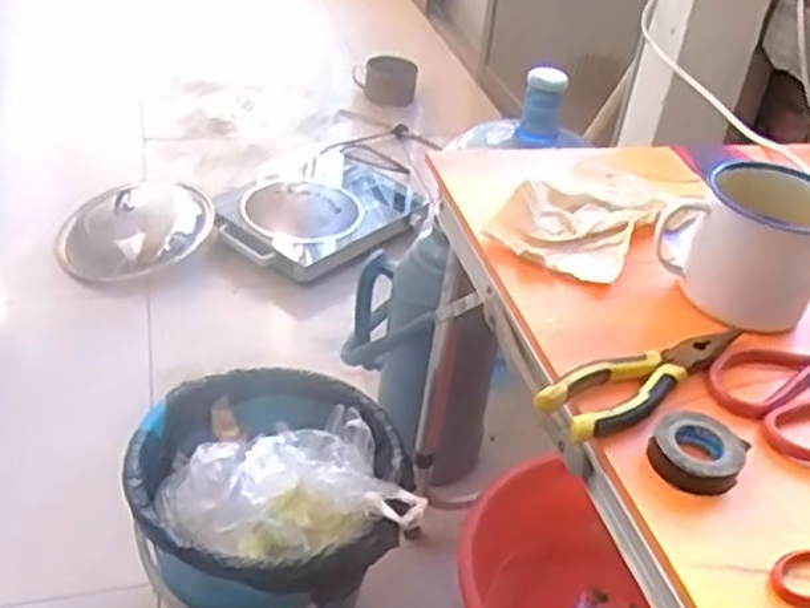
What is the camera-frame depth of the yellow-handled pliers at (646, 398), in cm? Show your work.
Edge pixels: (533, 403), (741, 333)
Real span across the view: about 14.9 cm
Span in the image = sqrt((741 - 533)^2 + (403 - 333)^2) = 219 px
Focal length: about 860 px
Distance from the camera = focal length * real span / span in the image = 860 * 14.9 / 219 = 58.5 cm
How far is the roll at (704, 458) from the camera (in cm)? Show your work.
Edge pixels: (652, 432), (740, 474)
Real span across the view: about 6.0 cm
Span in the image = sqrt((740 - 652)^2 + (474 - 432)^2) = 98 px
Distance from the camera = focal length * real span / span in the image = 860 * 6.0 / 98 = 52.7 cm
